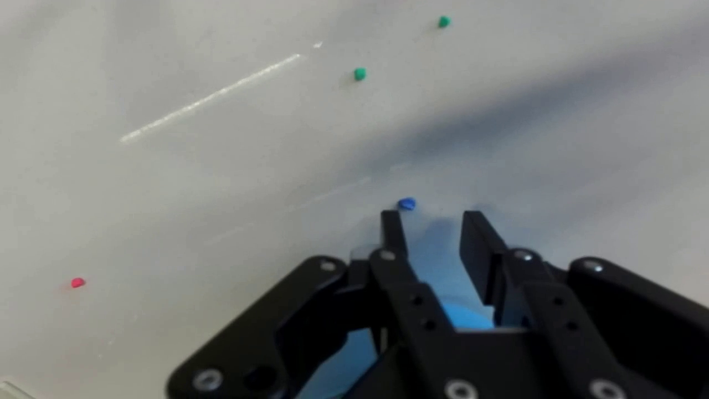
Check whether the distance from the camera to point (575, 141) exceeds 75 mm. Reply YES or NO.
YES
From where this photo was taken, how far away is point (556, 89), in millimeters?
160
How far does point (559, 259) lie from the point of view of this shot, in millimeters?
202
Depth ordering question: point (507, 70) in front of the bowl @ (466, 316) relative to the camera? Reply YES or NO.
YES
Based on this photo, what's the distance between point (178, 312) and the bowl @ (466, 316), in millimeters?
153
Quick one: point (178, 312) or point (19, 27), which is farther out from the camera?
point (178, 312)
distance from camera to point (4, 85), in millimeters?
154
